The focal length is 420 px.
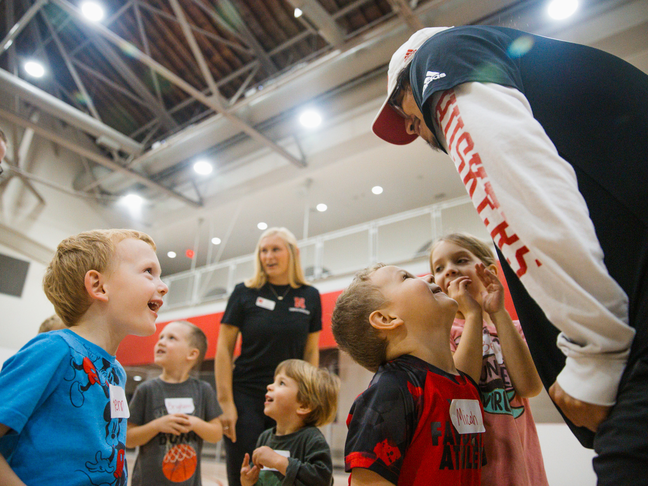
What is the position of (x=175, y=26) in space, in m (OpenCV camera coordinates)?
(-2.95, -4.29, 8.22)

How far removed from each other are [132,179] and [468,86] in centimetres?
1118

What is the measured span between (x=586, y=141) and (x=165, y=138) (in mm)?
10810

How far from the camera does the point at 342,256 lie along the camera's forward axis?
380 inches

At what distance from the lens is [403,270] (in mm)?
1421

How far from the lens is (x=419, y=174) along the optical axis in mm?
8913

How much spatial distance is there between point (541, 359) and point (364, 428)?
43cm

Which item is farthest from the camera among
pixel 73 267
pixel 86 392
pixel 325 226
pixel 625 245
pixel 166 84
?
pixel 325 226

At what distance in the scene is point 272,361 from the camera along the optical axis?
228 cm

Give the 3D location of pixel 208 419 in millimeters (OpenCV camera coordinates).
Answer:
(-671, 1024, 2411)

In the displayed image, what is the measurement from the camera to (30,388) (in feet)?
2.79

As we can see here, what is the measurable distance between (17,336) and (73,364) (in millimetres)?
10920

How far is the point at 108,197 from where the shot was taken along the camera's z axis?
11015mm

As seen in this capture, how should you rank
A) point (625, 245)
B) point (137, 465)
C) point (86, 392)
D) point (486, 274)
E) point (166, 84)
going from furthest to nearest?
point (166, 84) > point (137, 465) > point (486, 274) > point (86, 392) > point (625, 245)

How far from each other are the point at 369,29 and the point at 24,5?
6851 millimetres

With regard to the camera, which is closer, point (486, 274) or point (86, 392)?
point (86, 392)

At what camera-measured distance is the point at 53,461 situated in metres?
0.86

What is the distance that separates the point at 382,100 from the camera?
23.6 ft

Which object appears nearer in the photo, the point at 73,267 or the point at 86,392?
the point at 86,392

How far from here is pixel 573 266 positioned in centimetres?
59

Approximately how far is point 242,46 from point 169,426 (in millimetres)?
7956

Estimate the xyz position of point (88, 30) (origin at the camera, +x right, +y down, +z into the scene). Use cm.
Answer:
(-467, -421, 815)

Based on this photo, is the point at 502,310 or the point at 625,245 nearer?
the point at 625,245
